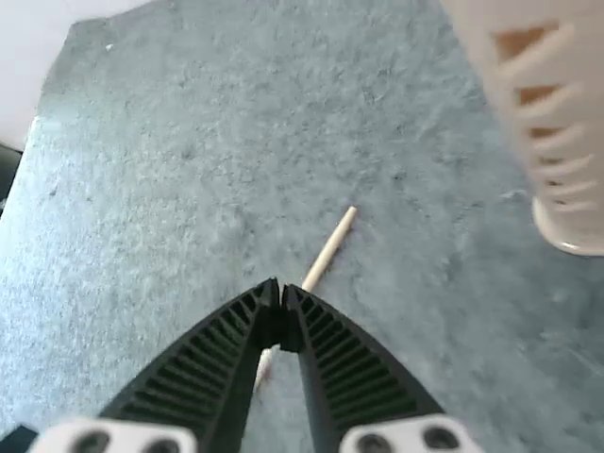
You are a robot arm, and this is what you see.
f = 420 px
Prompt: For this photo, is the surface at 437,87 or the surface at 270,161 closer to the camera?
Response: the surface at 437,87

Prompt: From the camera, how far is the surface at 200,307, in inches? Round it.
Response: approximately 11 in

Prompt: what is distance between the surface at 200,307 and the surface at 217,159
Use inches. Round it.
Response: approximately 4 in

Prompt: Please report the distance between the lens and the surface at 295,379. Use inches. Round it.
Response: approximately 9 in

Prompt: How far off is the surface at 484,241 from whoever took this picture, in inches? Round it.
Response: approximately 7 in

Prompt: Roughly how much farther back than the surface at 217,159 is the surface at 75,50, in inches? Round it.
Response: approximately 11 in

